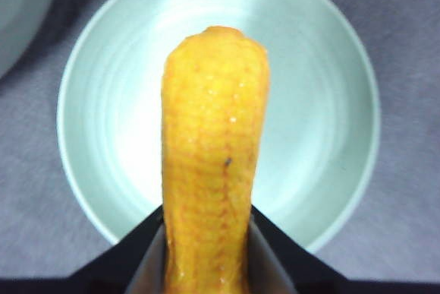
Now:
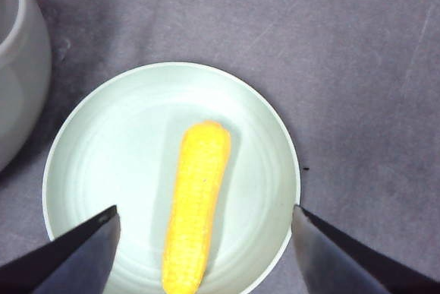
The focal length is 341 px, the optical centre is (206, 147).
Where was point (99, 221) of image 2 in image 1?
on the gripper
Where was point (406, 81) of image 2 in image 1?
out of view
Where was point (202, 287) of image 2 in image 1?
hidden
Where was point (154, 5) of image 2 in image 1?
out of view
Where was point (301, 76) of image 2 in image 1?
[397, 5]
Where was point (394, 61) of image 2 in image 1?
out of view
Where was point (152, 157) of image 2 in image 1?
hidden
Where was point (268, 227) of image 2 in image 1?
[319, 189]
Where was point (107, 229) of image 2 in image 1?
on the gripper
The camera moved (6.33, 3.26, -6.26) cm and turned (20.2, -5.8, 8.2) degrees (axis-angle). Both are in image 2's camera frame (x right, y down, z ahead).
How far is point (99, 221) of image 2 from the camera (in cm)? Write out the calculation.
Same point in image 1: it moves with the camera, so can't triangulate
Depth by eye ≈ 11.2 cm
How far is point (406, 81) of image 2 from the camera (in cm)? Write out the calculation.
Same point in image 1: out of view, so can't triangulate
Depth by eye ≈ 30.9 cm
